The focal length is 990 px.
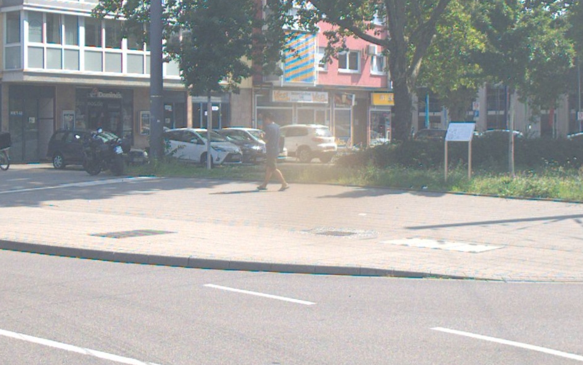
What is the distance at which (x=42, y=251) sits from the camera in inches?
481

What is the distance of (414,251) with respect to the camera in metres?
12.5

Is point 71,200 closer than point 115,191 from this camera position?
Yes

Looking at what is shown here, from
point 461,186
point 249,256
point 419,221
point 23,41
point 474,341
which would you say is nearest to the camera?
point 474,341

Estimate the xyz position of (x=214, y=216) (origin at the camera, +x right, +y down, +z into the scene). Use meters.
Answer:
(-1.32, 0.55, 16.97)

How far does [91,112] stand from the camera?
144 feet

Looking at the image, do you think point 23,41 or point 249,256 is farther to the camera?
point 23,41

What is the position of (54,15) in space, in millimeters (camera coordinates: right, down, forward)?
(-9632, -6448, 39463)

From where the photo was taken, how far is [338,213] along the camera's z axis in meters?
17.2

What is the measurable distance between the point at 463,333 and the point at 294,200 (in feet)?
38.7

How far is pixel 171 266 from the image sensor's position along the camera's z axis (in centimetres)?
1110

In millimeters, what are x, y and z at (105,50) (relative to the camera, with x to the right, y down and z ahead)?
(-7787, -5277, 41088)

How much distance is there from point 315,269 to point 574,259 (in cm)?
335

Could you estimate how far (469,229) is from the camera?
49.3ft

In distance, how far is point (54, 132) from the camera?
41079mm

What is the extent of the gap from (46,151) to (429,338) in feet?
118

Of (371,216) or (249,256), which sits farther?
(371,216)

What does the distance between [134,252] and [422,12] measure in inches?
1220

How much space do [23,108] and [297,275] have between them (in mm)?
31190

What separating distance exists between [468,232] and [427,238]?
2.88 feet

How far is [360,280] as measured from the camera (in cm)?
1014

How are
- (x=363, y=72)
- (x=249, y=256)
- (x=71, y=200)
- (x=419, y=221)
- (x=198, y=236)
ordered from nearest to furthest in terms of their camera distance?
(x=249, y=256) < (x=198, y=236) < (x=419, y=221) < (x=71, y=200) < (x=363, y=72)

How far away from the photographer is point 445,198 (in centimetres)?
1954
